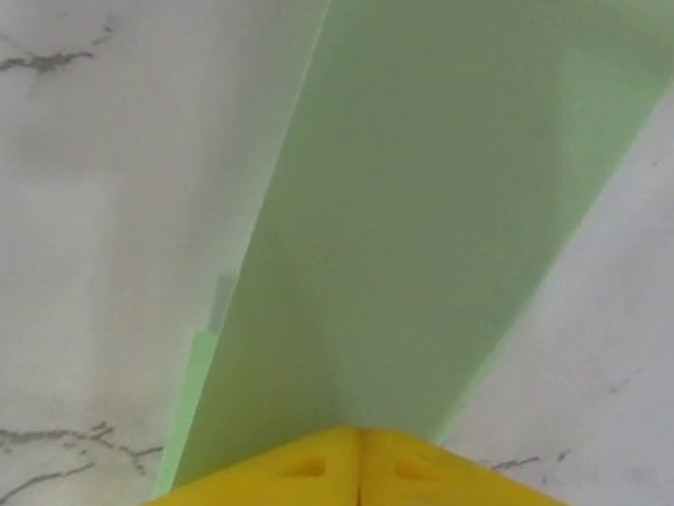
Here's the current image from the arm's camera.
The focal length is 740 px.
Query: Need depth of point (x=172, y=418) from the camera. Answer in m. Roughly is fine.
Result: 0.08 m.
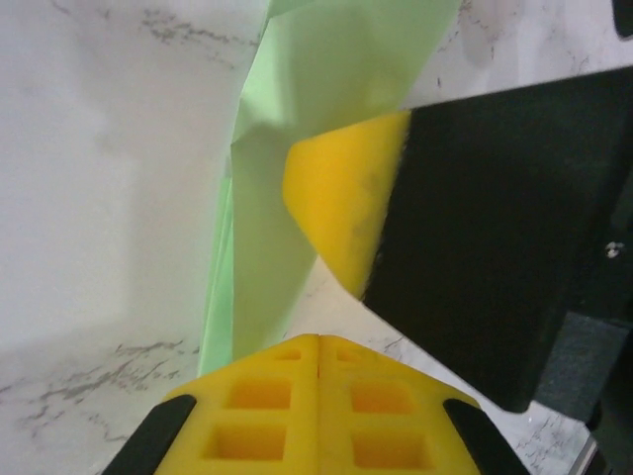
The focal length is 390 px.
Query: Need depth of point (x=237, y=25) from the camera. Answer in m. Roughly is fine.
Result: 0.10 m.
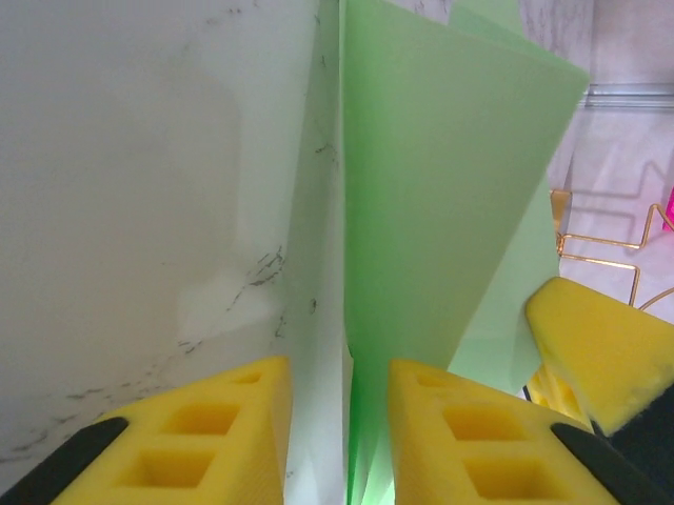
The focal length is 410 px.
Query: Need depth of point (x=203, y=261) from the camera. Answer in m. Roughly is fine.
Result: 0.09 m.
